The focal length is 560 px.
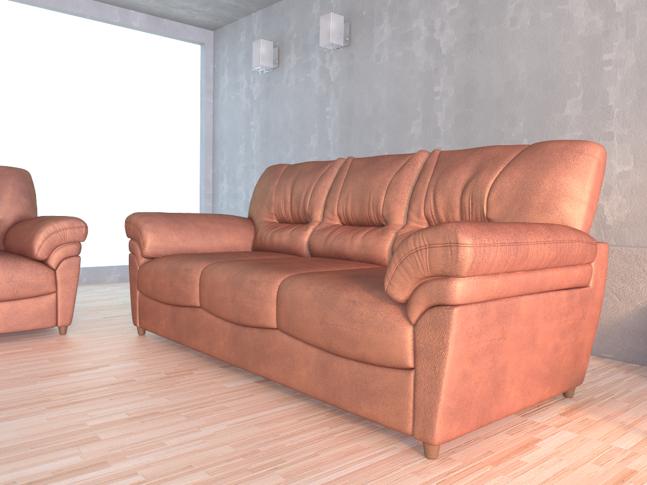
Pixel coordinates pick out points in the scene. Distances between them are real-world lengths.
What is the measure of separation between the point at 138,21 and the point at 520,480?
5.05 metres

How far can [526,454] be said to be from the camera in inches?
62.3

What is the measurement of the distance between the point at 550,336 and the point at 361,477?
2.63 ft

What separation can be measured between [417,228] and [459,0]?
1.83 metres

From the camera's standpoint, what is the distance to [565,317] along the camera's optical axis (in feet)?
6.08

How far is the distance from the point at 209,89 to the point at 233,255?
343 centimetres

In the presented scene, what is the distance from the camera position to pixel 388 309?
1.61 metres

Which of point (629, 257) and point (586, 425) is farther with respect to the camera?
point (629, 257)

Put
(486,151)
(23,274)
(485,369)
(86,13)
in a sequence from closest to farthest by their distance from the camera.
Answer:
1. (485,369)
2. (486,151)
3. (23,274)
4. (86,13)

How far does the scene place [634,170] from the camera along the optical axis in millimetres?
2723

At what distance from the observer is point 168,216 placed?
118 inches

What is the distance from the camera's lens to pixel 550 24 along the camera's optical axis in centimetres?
302

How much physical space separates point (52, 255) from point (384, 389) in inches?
80.5

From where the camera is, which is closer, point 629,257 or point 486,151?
point 486,151

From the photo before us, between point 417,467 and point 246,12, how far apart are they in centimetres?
460

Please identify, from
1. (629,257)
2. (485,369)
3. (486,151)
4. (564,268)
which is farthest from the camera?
(629,257)

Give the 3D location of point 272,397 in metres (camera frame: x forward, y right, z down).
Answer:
(2.02, -0.19, 0.56)

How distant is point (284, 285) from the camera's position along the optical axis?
6.51 feet

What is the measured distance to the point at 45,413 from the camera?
1.83m

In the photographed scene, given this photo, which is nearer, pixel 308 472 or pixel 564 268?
pixel 308 472

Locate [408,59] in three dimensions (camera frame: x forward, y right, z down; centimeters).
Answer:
(376, 57, -123)

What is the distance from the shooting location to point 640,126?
2697 mm

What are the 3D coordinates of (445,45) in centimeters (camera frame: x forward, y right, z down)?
(354, 77, -125)
